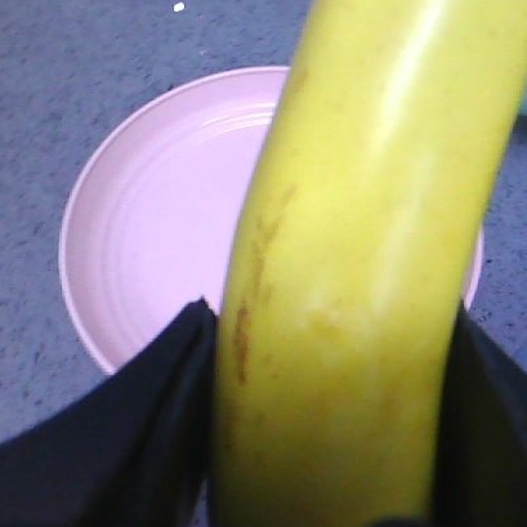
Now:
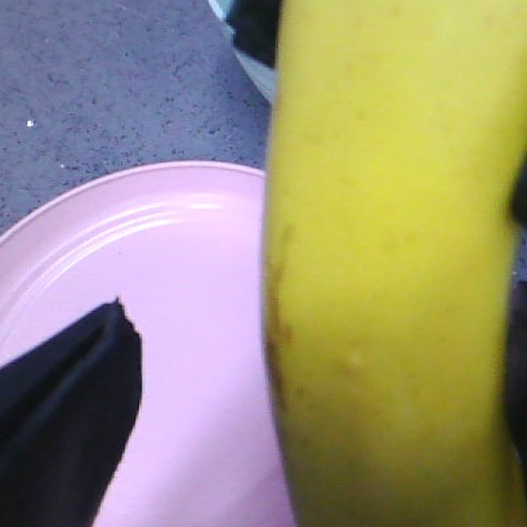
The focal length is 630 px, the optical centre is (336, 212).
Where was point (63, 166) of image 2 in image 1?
[203, 53]
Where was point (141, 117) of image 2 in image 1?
[278, 25]
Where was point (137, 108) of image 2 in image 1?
[276, 16]
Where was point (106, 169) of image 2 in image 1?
[241, 63]
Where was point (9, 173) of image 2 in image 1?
[156, 47]
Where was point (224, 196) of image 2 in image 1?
hidden
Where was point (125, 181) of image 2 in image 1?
[266, 76]
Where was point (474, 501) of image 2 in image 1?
moved
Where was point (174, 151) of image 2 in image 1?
hidden
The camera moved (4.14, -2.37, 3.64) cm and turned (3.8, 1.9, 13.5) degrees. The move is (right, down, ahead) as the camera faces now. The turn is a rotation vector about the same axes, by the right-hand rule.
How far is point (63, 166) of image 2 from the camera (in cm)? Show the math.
In image 1: (203, 53)
Lens distortion: small
With the camera's turn undone = (203, 53) rotated by (-3.8, -1.9, -13.5) degrees = (154, 133)
Parallax in x = 154 − 63 = 91 px
Pixels from centre = 154 − 336 = -182 px
Depth = (focal length × move right − pixels from centre × move ahead) ÷ parallax = (630 × 4.14 − (-182) × 3.64) ÷ 91 = (2608.2 − (-662.48)) ÷ 91 = 3270.68 ÷ 91 = 35.9 cm
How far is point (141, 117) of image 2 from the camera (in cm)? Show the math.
In image 1: (278, 25)
Lens distortion: small
With the camera's turn undone = (278, 25) rotated by (-3.8, -1.9, -13.5) degrees = (221, 89)
Parallax in x = 221 − 141 = 80 px
Pixels from centre = 221 − 336 = -115 px
Depth = (focal length × move right − pixels from centre × move ahead) ÷ parallax = (630 × 4.14 − (-115) × 3.64) ÷ 80 = (2608.2 − (-418.6)) ÷ 80 = 3026.8 ÷ 80 = 37.8 cm
